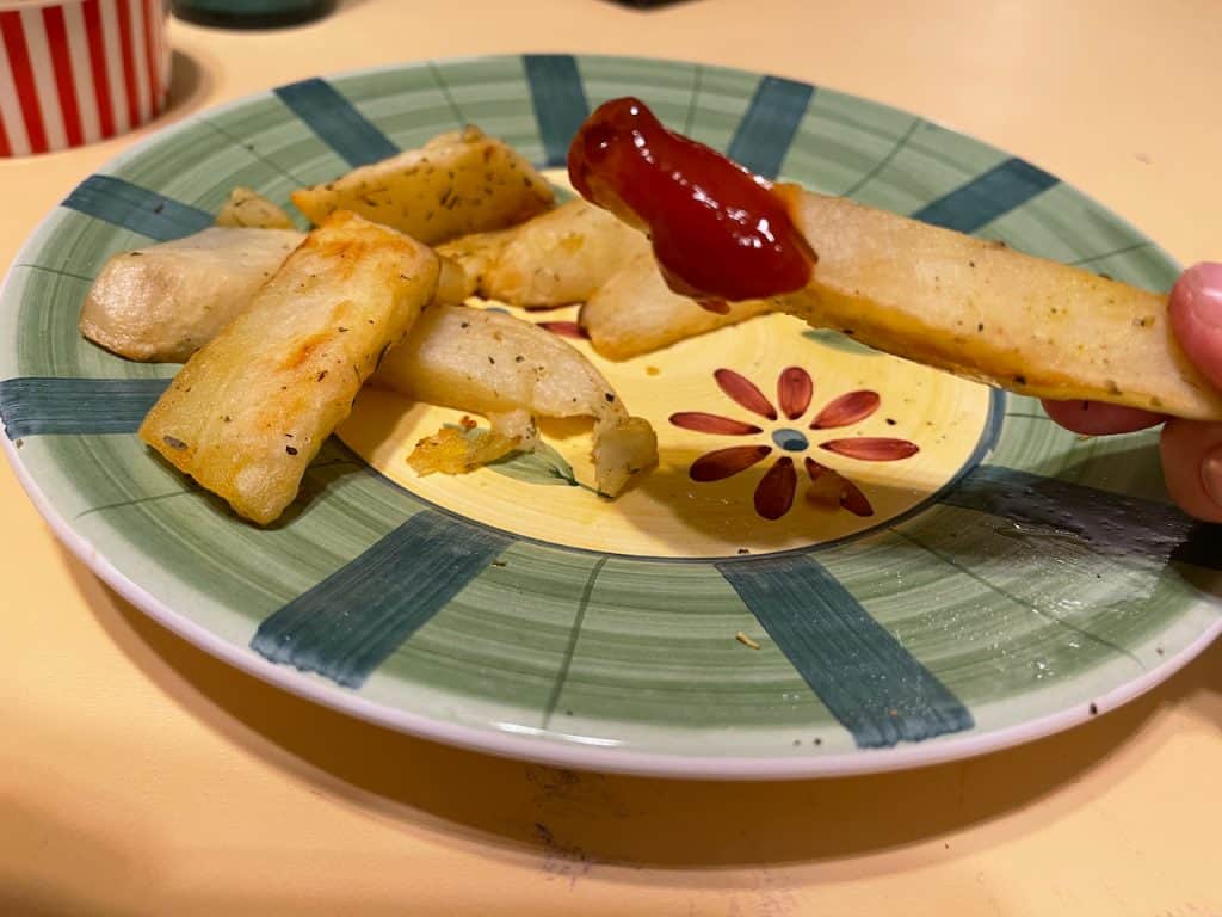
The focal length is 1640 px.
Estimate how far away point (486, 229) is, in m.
0.408
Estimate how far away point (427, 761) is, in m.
0.288
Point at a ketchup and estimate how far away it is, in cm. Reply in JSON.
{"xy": [691, 208], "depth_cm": 27.9}
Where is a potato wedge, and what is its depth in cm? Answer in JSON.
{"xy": [291, 364], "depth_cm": 31.5}
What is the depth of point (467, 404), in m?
0.355
